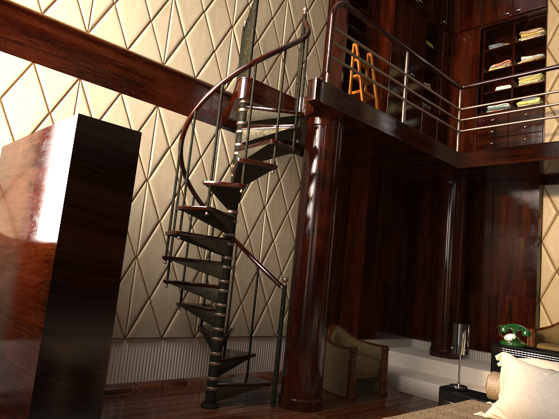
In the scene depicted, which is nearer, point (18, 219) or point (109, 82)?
point (18, 219)

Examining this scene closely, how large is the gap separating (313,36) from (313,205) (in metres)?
2.23

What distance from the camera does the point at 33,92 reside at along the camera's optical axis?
3129 mm

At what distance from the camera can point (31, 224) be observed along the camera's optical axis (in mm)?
2318

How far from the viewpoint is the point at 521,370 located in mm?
2220

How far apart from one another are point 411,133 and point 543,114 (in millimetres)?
1902

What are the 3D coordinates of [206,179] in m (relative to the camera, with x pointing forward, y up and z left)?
(4.04, 0.25, 0.61)

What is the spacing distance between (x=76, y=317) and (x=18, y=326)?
1.14ft

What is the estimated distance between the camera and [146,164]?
3.67 metres

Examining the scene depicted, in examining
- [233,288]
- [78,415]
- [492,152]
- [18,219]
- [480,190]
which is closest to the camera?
[78,415]

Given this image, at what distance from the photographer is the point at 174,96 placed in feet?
13.0

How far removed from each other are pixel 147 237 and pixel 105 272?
4.92ft

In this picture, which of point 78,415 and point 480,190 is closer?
point 78,415

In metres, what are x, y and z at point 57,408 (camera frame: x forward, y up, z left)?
(2.01, -0.83, 0.93)

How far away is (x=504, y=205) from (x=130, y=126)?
389 centimetres

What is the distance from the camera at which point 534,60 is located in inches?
214

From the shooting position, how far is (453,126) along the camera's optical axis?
5913 millimetres

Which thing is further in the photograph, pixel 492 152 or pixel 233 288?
pixel 492 152

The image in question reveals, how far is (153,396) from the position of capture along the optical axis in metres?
3.46

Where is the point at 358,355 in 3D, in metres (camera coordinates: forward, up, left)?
(4.35, -1.32, -0.71)

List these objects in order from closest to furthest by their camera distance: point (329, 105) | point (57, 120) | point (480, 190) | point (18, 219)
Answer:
point (18, 219) < point (57, 120) < point (329, 105) < point (480, 190)

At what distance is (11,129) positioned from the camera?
9.97 ft

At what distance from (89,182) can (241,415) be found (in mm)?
1931
